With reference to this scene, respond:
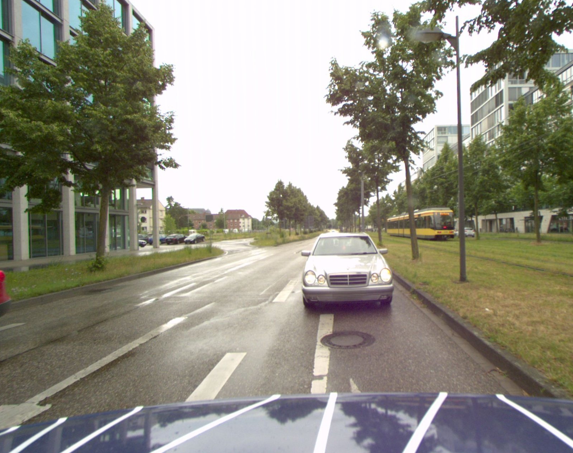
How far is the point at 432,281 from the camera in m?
8.29

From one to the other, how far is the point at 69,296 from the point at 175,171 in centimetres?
798

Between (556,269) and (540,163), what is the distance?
1370cm

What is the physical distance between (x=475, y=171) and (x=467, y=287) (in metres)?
28.0

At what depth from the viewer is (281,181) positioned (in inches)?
2103

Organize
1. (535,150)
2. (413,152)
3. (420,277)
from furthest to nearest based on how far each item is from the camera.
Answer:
(535,150), (413,152), (420,277)

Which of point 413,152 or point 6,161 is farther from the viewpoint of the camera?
point 6,161

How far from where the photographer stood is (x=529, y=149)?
19184 millimetres

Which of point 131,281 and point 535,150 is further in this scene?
point 535,150

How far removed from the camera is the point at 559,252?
15.1 metres

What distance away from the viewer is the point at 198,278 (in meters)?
12.4

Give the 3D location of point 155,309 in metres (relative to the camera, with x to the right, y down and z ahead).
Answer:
(-2.83, 1.86, 7.80)

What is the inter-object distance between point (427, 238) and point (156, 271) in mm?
24609

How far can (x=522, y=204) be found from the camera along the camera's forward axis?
39.1 meters

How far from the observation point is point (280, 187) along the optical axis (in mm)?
53260

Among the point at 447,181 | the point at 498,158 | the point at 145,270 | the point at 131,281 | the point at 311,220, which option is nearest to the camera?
the point at 131,281

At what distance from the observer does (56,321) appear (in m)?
7.31

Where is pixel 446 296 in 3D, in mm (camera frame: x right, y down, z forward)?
(3409, 1471, 6365)

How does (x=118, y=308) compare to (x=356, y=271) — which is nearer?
(x=356, y=271)

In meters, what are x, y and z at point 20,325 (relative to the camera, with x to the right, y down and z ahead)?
(-5.17, 1.98, 7.33)

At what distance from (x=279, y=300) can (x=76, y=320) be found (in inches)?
160

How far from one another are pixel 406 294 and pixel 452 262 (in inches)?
266

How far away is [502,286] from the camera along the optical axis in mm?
7402
